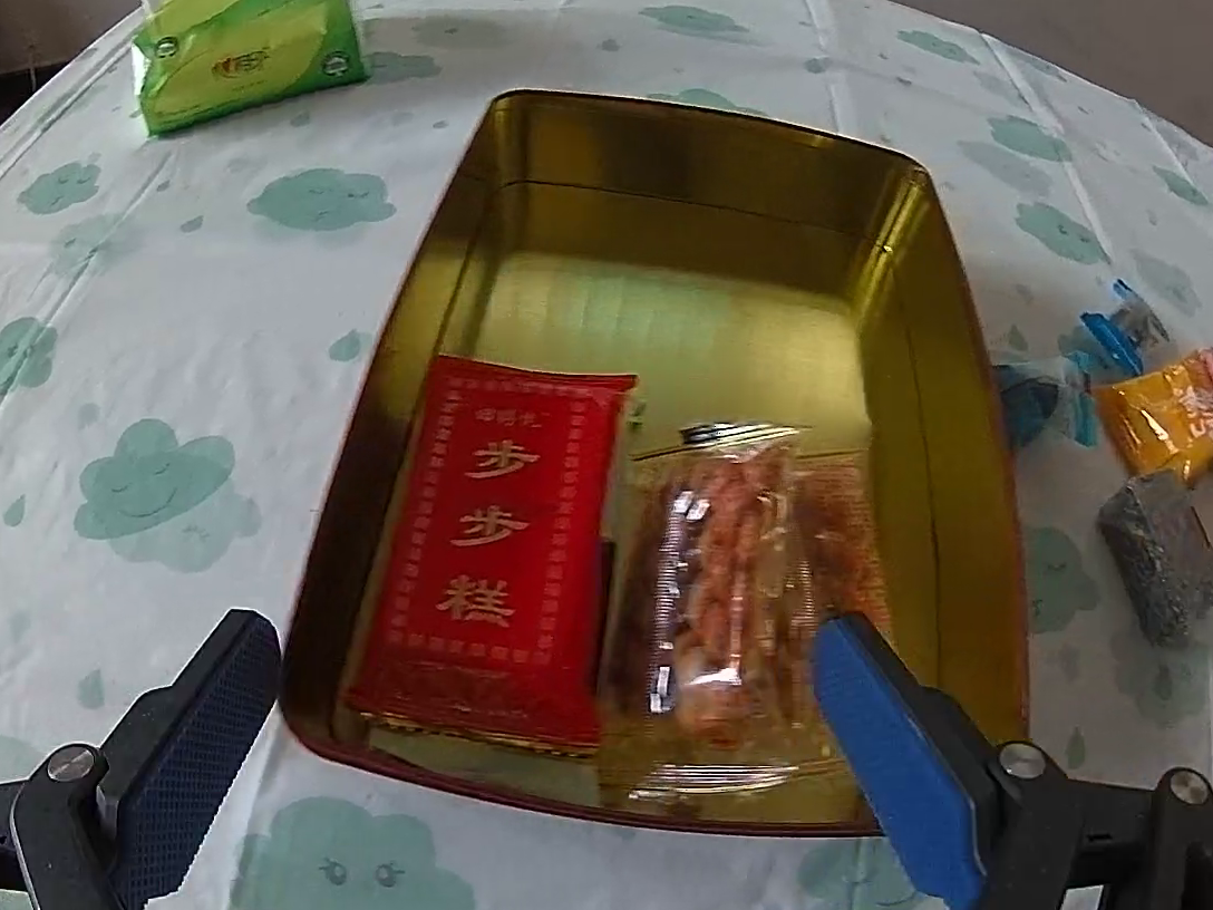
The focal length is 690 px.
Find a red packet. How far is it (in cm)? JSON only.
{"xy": [485, 631], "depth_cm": 15.8}
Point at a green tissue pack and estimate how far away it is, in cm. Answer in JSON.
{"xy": [262, 27], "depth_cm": 30.2}
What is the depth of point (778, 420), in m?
0.227
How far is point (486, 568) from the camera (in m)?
0.167
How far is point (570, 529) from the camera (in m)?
0.172
